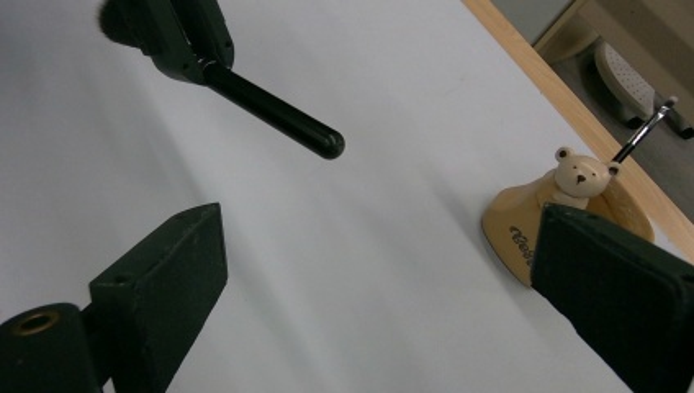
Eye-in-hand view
| which farther point (169, 274) vs point (549, 177) | point (549, 177) |
| distance from camera to point (378, 374) | 8.5 in |
| estimated depth of point (565, 31) | 54.1 in |
| line length point (359, 218) to point (156, 182) | 5.5 in |
| point (359, 218) depth | 10.3 in |
| point (156, 182) distance from lens | 9.0 in |
| point-to-point distance point (169, 274)–point (378, 374) | 7.2 in |
